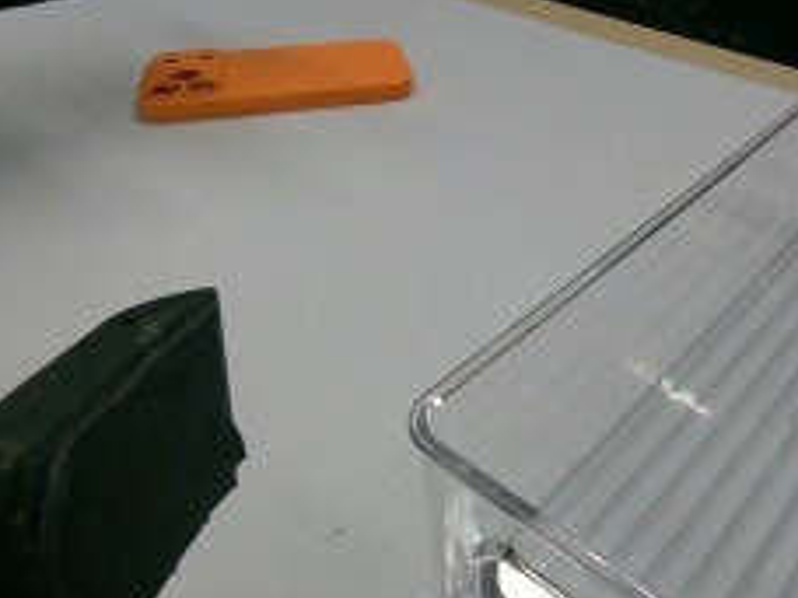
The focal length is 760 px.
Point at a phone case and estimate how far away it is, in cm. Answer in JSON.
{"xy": [274, 78], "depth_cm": 43.4}
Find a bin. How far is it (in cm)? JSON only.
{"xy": [796, 379], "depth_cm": 26.0}
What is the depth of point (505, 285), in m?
0.30
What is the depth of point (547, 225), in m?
0.34
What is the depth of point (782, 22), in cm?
182.1
